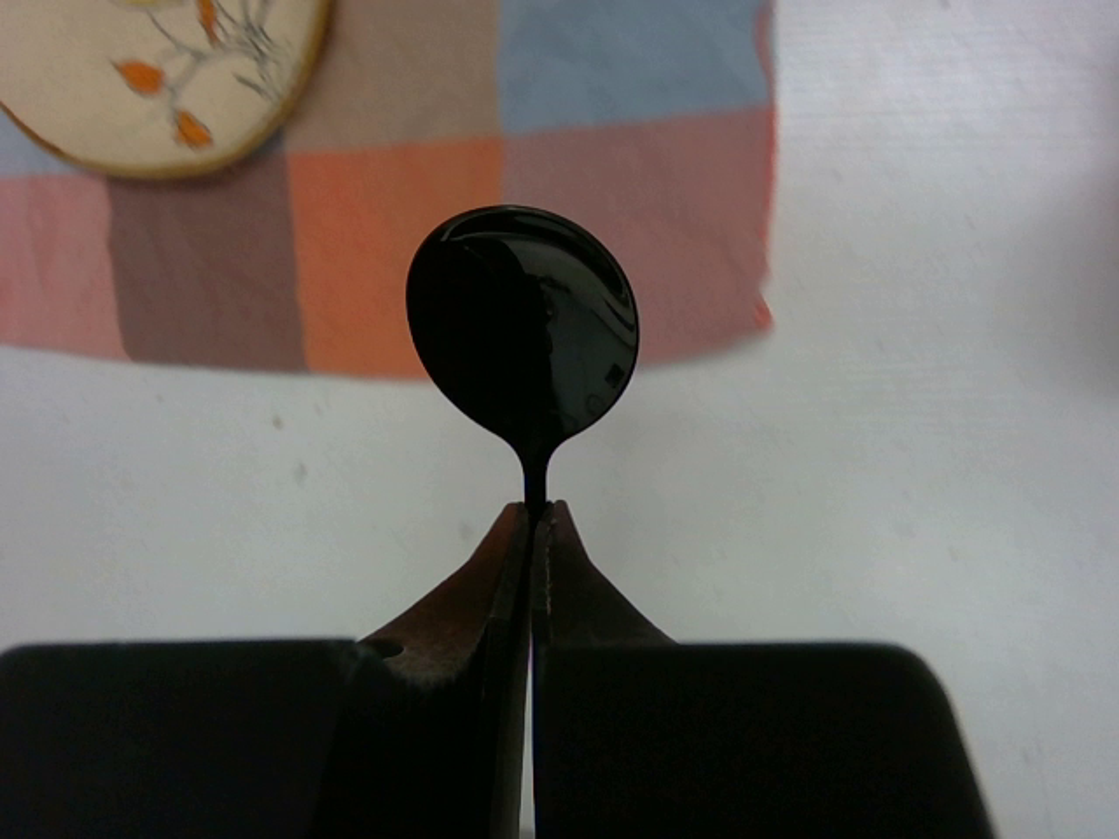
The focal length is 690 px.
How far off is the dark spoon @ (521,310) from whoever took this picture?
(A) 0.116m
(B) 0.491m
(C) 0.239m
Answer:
A
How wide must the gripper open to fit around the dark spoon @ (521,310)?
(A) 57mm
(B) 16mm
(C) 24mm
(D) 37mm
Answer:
D
